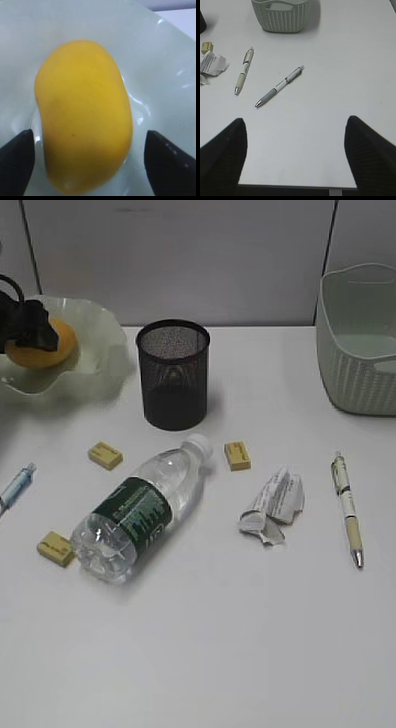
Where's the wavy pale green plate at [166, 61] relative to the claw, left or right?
Right
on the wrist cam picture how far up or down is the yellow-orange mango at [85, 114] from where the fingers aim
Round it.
Up: 1 in
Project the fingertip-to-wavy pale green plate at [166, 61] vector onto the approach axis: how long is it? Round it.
3 in
